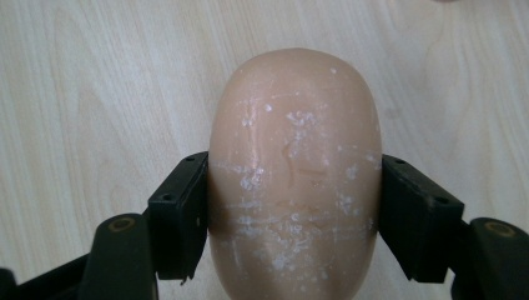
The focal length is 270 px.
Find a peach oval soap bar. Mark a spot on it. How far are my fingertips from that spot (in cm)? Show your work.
Where the fingertips would meet: at (285, 165), depth ~ 11.2 cm
Peach oval soap bar: at (295, 174), depth ~ 7.0 cm
Ahead = object depth - fingertip depth = 7.0 - 11.2 = -4.2 cm
Right of the fingertips ~ -0.1 cm
Down from the fingertips ~ 0.0 cm
Straight-line distance = sqrt(ahead**2 + right**2 + down**2) = sqrt((-4.2)**2 + (-0.1)**2 + 0.0**2) = 4.2 cm
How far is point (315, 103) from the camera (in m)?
0.07
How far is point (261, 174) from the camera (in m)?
0.07
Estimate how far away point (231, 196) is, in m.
0.07
